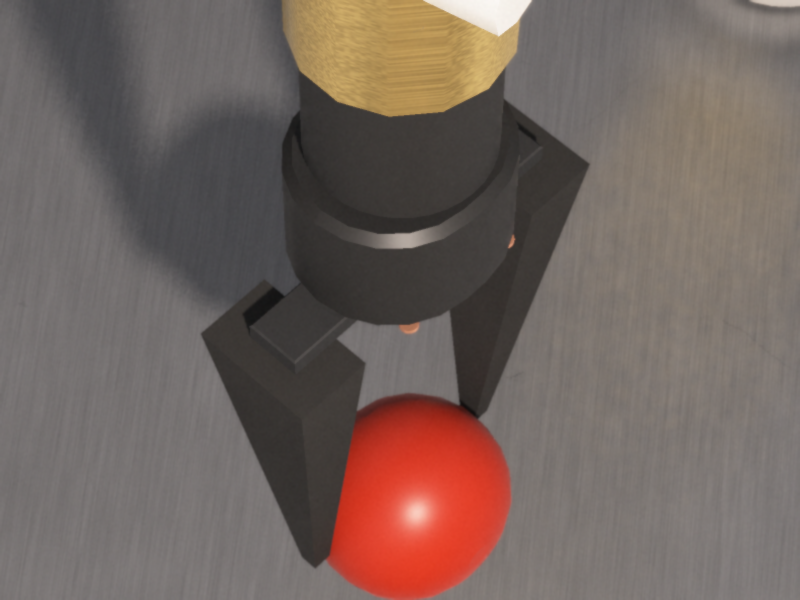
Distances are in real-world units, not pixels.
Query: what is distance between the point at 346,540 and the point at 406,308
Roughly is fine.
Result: 13 cm.
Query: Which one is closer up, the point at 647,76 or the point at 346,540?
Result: The point at 346,540.
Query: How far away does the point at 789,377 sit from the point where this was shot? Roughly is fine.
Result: 110 cm.
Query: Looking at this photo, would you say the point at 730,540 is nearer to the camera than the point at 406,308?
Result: No.
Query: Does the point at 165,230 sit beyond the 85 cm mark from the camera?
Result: Yes.
